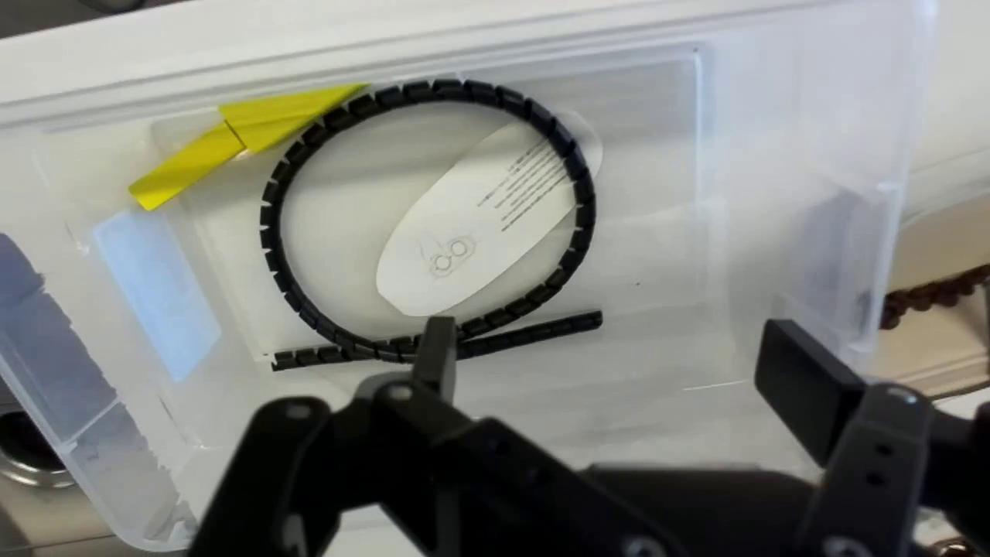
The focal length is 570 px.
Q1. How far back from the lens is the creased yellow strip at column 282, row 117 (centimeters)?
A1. Close to 25.3cm.

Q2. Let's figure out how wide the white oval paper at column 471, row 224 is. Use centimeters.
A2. About 6.2cm, judging by the image.

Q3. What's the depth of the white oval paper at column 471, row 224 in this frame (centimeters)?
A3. Maybe 30.8cm.

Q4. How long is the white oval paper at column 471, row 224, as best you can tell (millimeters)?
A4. It comes to about 126mm.

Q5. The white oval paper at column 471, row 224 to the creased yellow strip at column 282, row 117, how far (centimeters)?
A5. 10.7cm or so.

